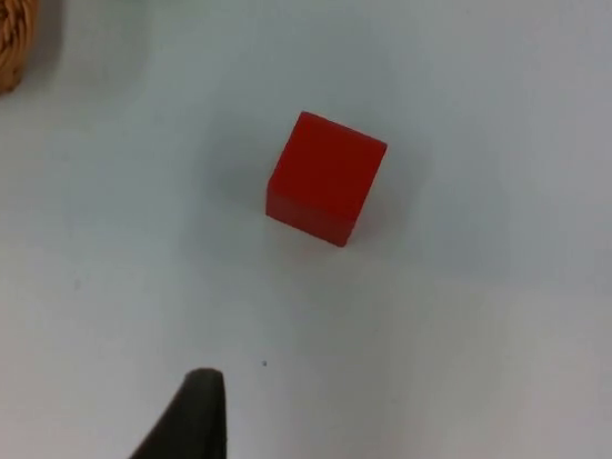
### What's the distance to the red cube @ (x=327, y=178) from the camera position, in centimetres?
About 34.1 cm

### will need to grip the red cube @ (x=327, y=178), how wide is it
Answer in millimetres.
About 48 mm

